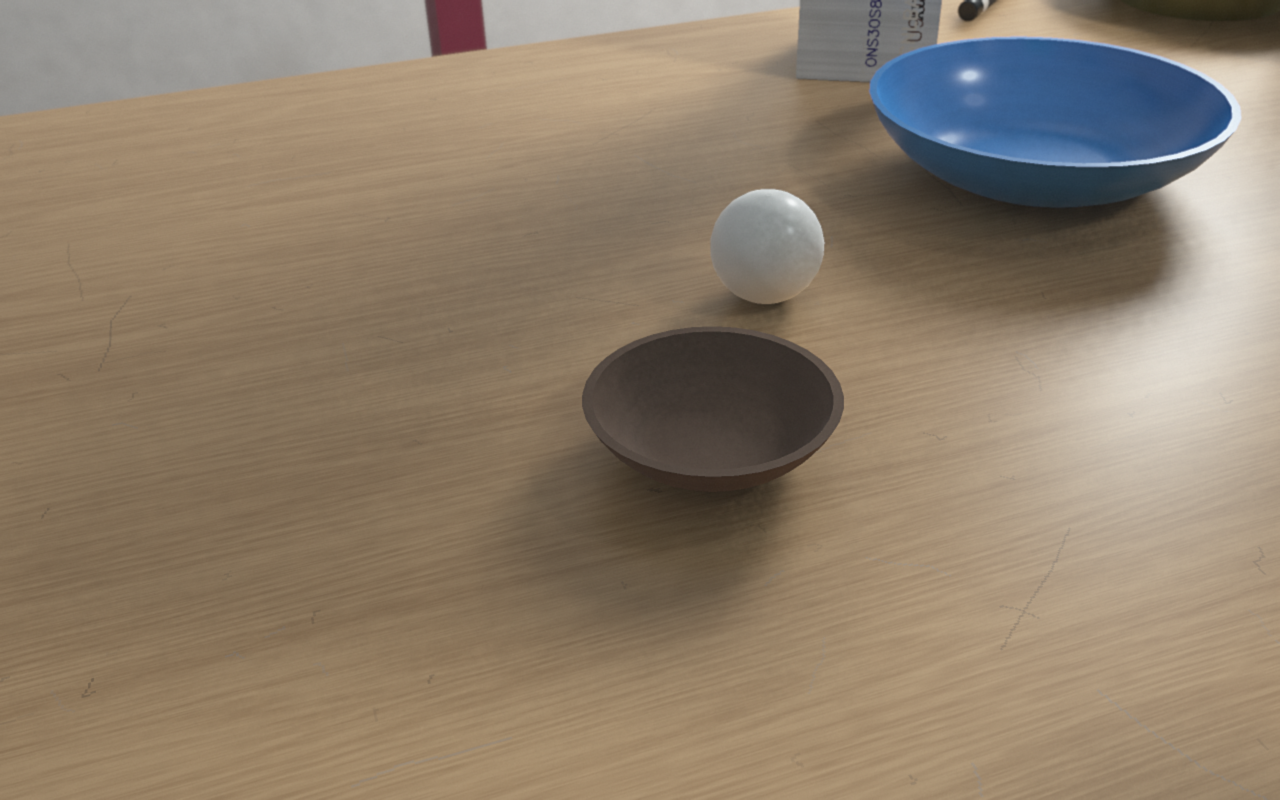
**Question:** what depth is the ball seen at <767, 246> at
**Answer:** It's 39.5 centimetres away.

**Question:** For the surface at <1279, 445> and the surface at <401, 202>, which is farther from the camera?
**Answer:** I think the surface at <401, 202>.

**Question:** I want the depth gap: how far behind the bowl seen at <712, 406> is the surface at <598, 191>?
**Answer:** My estimate is 13.8 centimetres.

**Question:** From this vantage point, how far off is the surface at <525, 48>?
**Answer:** Roughly 65.7 centimetres.

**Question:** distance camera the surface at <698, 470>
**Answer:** It's 31.3 centimetres away.

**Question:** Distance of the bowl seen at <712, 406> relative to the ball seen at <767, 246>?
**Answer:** Roughly 6.5 centimetres.

